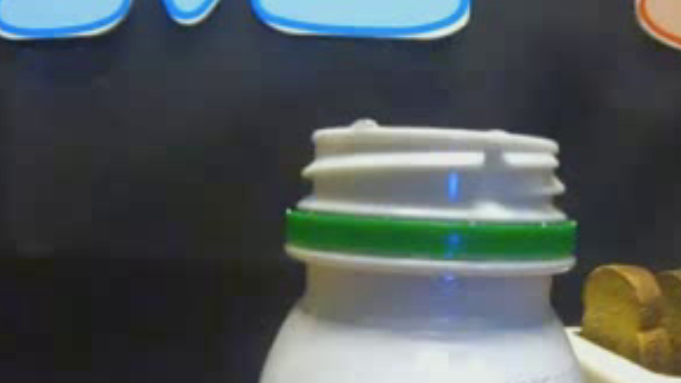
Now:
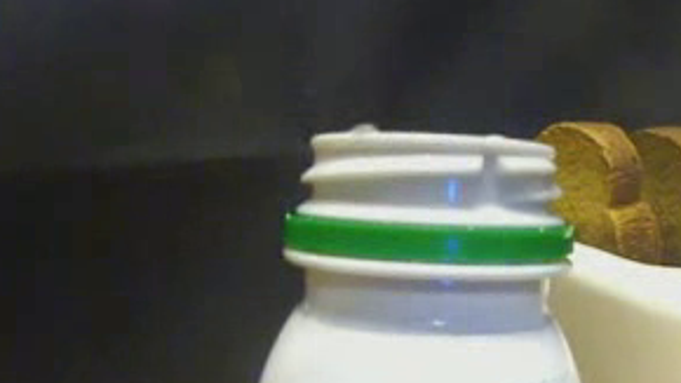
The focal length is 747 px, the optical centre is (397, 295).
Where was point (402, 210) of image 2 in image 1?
moved
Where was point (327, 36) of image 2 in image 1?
hidden
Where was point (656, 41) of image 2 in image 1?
out of view
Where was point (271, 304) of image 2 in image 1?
hidden
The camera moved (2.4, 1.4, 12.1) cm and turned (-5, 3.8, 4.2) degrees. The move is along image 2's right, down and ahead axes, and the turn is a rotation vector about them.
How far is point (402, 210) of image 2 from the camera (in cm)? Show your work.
In image 1: it moved, so can't triangulate
Depth ~ 8.4 cm
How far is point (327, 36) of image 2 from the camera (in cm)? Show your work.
In image 1: hidden, so can't triangulate
Depth ~ 36.0 cm
